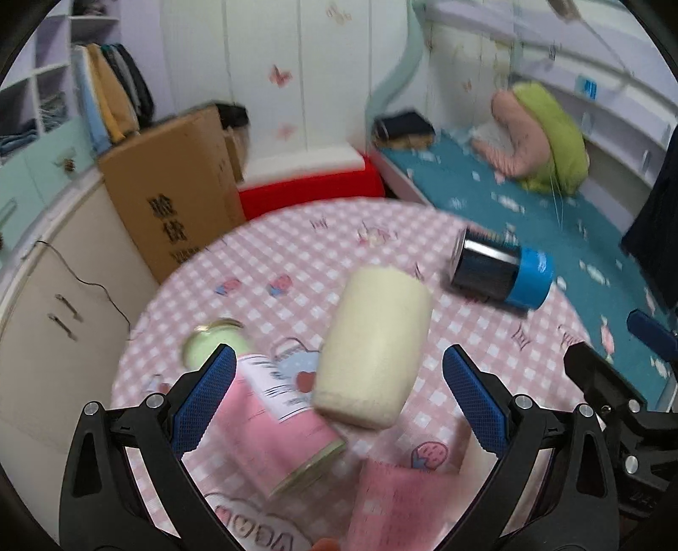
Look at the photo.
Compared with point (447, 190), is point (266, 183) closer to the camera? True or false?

False

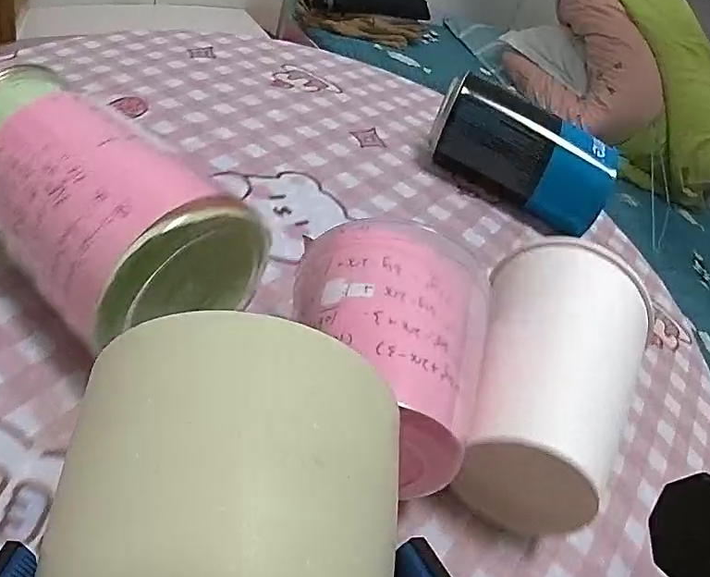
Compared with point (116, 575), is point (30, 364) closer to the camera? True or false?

False

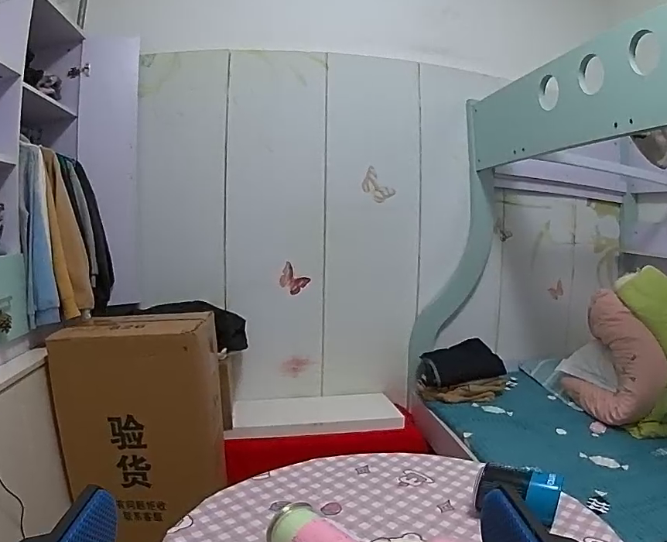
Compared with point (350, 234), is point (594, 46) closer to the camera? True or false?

True

